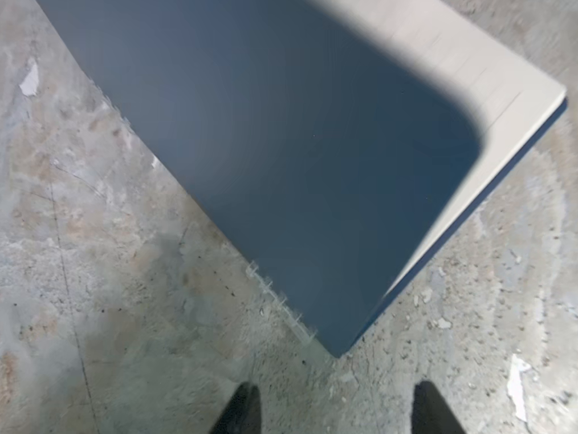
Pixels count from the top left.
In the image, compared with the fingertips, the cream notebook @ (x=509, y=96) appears higher.
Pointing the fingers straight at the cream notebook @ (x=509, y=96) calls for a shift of 8.0 centimetres right and 3.9 centimetres up.
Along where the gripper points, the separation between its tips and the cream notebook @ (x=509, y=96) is 11.0 centimetres.
